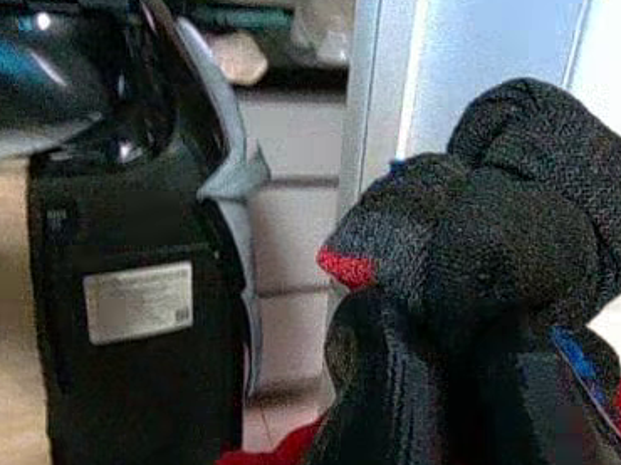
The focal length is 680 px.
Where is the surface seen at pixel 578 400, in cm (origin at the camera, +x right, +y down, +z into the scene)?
(2.8, 1.7, 6.7)

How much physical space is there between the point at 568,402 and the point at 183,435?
466 mm

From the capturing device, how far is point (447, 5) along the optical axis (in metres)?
0.316

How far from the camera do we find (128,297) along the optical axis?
1.450ft

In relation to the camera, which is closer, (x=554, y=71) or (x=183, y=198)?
(x=554, y=71)

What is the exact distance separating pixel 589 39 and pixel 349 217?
16.9cm

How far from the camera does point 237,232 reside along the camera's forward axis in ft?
1.510

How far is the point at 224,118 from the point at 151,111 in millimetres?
46

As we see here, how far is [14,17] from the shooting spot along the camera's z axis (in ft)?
2.267

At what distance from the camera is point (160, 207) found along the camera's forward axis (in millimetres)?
433

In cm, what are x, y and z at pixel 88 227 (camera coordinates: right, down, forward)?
(-13.1, -0.3, 42.0)

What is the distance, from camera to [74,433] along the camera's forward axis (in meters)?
0.462

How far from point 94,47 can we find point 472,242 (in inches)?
27.41

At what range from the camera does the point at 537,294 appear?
0.278 feet

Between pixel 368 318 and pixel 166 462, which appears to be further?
pixel 166 462

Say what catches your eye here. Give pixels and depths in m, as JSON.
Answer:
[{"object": "black knit garment", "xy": [546, 232], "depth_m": 0.088}]

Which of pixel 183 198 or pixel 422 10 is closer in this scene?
pixel 422 10

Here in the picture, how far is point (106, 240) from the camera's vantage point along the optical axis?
425mm
